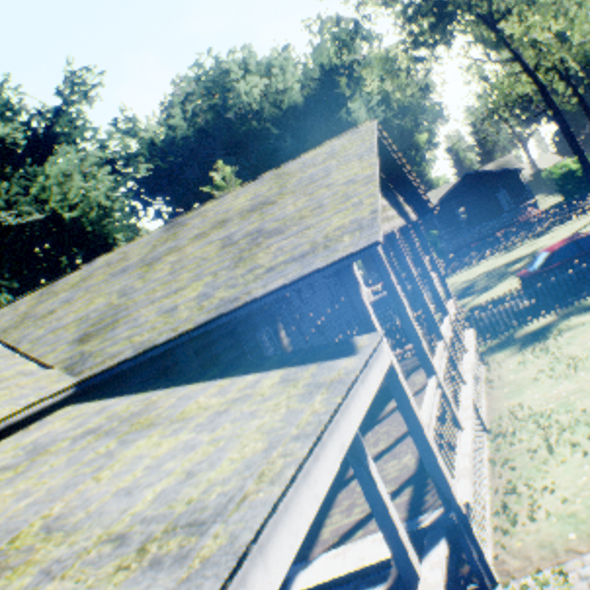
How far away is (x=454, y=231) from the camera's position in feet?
224

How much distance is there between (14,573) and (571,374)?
40.6 feet

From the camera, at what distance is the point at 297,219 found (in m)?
9.41

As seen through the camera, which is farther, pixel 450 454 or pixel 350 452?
pixel 450 454

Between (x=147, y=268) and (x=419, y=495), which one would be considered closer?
(x=419, y=495)

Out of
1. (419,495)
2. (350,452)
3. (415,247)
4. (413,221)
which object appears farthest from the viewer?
(413,221)

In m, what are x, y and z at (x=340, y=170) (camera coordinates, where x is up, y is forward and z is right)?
(2.15, 10.45, 0.81)

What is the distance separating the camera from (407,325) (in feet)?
34.0

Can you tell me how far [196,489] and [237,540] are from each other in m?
0.92

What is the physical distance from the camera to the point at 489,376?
16.4 metres

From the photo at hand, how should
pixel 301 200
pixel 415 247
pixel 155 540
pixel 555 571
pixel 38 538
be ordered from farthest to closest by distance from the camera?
pixel 415 247, pixel 301 200, pixel 555 571, pixel 38 538, pixel 155 540

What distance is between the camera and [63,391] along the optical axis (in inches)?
330

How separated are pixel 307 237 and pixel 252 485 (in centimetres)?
495

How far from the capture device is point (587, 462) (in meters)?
9.76

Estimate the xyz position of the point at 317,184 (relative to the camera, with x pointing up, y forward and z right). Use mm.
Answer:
(1917, 10490, 414)

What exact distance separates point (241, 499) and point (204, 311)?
461 centimetres

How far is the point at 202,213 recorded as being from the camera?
13.2 m

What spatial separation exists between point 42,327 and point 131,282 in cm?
192

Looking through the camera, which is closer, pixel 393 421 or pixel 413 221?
pixel 393 421

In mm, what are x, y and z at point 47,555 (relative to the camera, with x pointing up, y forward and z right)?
(-1372, 3852, -1311)

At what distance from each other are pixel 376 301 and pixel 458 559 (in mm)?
29222

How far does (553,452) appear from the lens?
10623 mm

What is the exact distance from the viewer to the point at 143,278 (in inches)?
441
